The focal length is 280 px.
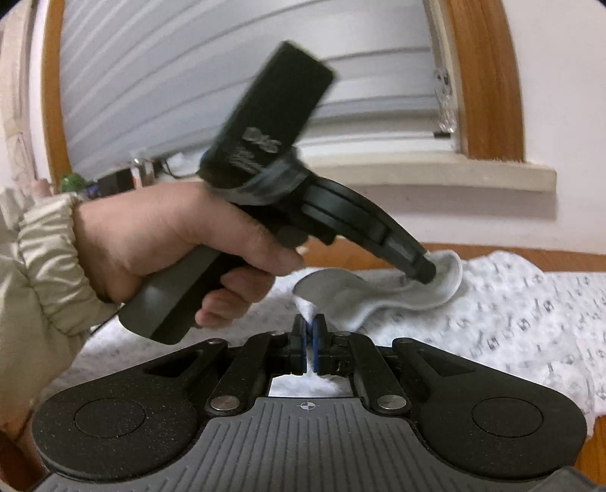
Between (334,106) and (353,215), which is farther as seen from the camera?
(334,106)

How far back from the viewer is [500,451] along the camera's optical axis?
0.110 ft

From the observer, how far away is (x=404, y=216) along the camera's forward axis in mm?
389

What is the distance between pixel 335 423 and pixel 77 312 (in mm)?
150

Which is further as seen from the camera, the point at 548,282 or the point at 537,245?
the point at 537,245

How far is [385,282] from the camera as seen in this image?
256 mm

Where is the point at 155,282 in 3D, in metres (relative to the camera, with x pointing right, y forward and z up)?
(-0.082, 0.136, -0.017)

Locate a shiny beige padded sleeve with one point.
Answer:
[41,273]

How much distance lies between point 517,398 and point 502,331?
16.3 centimetres

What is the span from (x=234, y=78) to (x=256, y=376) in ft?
1.900

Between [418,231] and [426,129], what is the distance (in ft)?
0.571

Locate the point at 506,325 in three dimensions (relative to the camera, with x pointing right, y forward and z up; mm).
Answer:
(157, 177, -59)

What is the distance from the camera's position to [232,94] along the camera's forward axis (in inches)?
19.66

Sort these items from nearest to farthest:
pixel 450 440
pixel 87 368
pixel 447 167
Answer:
pixel 450 440 → pixel 87 368 → pixel 447 167

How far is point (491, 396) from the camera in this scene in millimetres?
50

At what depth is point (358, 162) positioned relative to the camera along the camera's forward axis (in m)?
0.351

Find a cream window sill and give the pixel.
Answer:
(454,175)

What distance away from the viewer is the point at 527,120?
0.819ft

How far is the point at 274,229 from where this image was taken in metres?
0.145
